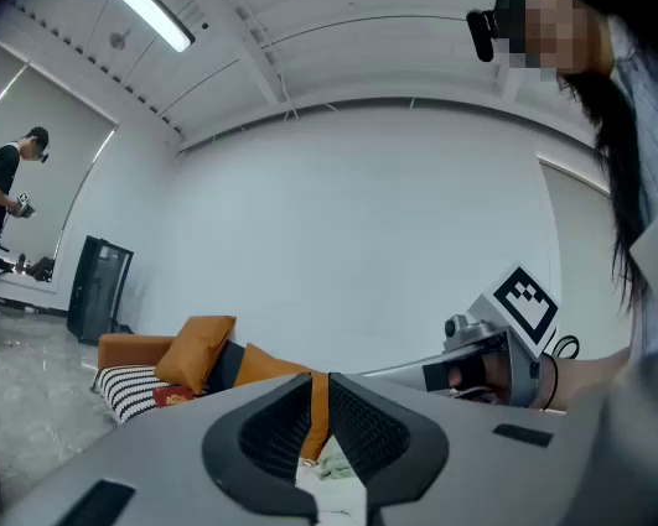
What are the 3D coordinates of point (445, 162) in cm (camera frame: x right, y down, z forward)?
(75.2, -66.2, 104.5)

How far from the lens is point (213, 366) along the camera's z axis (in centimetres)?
83.4

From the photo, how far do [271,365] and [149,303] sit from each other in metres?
1.813

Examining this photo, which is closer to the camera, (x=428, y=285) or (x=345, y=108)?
(x=428, y=285)

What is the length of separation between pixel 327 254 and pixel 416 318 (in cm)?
58.4

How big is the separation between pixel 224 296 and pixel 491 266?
163.1 centimetres

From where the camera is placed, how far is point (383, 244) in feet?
3.258

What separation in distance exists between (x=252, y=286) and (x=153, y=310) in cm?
136.0

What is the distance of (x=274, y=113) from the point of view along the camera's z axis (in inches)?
59.38

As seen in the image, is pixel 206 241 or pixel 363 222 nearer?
pixel 363 222

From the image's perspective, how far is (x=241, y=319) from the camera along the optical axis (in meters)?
1.088

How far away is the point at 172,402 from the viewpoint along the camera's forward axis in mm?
501

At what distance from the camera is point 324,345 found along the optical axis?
2.960 feet

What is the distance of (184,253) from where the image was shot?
1.469 m

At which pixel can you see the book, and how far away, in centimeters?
(171, 396), 53.2 centimeters

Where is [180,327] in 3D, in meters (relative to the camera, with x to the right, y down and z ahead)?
(-1.240, 0.517, 1.235)

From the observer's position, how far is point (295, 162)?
1.367 meters

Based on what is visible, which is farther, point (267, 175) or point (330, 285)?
point (267, 175)
